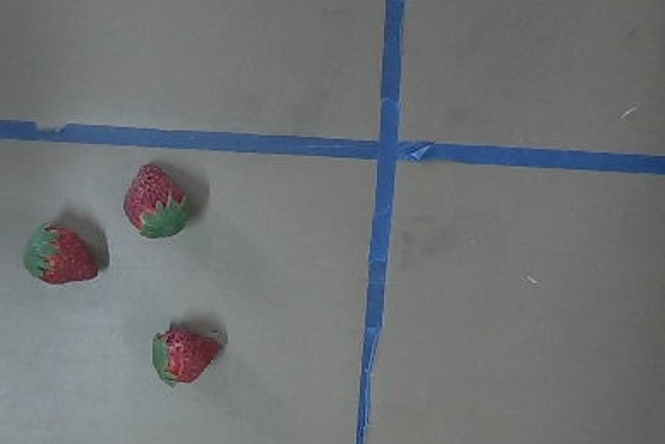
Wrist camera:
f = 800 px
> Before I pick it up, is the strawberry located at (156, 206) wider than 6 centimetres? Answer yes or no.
no
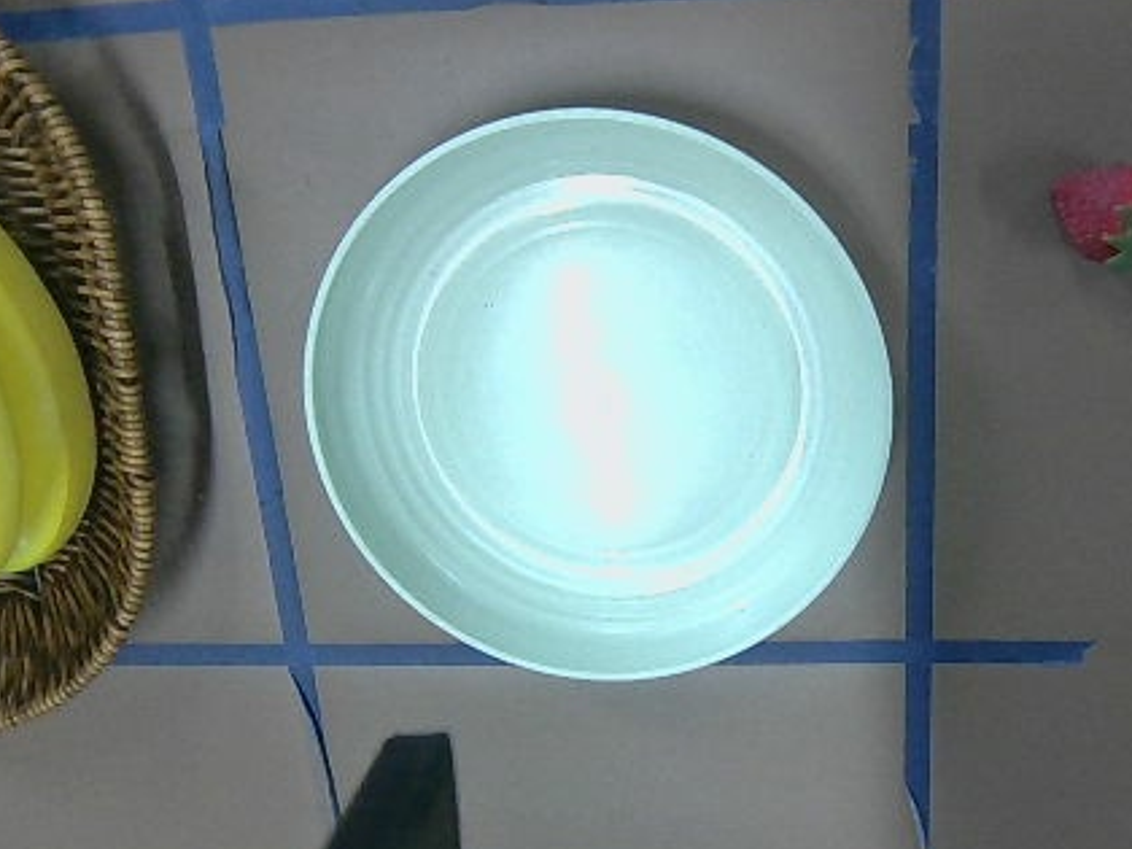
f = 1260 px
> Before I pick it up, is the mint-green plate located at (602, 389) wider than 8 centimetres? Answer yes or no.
yes
